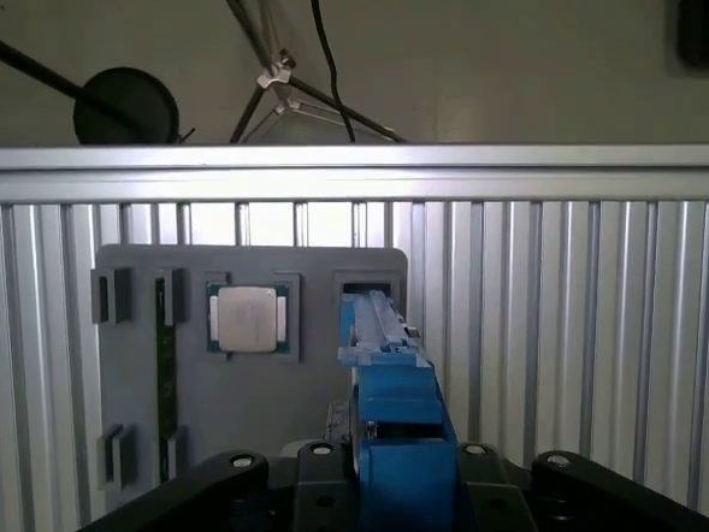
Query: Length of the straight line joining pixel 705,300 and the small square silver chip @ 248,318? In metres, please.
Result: 0.315 metres
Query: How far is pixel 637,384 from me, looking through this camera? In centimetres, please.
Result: 33.2 centimetres
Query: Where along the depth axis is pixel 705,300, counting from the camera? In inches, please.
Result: 13.0 inches
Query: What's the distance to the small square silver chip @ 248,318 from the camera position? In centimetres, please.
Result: 30.1 centimetres
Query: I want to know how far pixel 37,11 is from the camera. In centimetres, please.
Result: 109.8 centimetres
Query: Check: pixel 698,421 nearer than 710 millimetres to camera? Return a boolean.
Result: true
